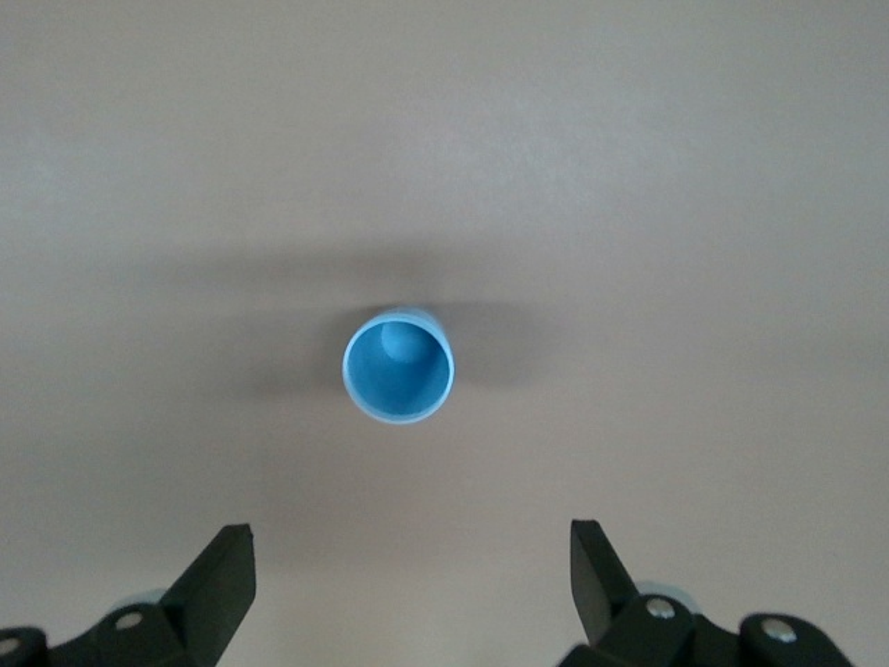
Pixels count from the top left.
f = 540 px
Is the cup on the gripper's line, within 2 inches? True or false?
true
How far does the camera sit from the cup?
about 18.6 inches
